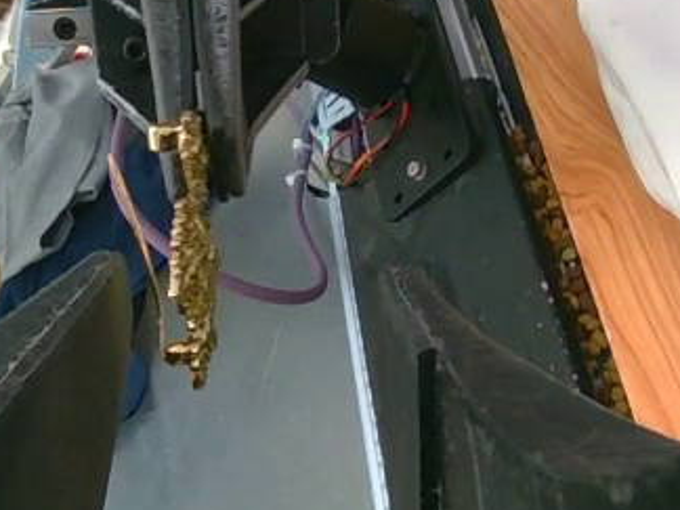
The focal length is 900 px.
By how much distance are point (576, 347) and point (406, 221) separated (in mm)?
133

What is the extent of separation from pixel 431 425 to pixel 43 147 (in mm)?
784

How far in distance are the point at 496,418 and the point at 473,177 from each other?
386mm

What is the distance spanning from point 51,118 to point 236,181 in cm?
72.1

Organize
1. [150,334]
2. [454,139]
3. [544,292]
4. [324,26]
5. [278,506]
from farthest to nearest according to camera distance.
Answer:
1. [150,334]
2. [278,506]
3. [454,139]
4. [544,292]
5. [324,26]

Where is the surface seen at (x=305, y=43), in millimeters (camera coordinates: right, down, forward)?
(-9, -52, 218)

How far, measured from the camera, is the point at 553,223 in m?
0.434

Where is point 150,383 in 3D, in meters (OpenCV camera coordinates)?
(-0.145, 0.096, 0.690)

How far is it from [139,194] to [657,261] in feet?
1.533

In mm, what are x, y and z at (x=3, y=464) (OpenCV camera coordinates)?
(-30, 19, 81)

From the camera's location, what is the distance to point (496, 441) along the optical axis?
0.075m

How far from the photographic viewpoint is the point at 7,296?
80.2 cm

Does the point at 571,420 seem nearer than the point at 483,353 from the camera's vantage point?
Yes

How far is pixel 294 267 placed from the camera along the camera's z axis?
575 mm

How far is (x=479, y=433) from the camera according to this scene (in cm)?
7.8

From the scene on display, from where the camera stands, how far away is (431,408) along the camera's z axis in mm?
89

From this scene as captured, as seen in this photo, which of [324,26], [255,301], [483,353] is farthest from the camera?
[255,301]

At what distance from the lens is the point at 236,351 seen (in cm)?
59.8

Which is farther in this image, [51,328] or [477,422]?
[51,328]

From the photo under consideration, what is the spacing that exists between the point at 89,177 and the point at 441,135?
417mm

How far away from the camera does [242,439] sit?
56.3 centimetres

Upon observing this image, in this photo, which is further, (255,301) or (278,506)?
(255,301)

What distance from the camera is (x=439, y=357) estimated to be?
0.332ft
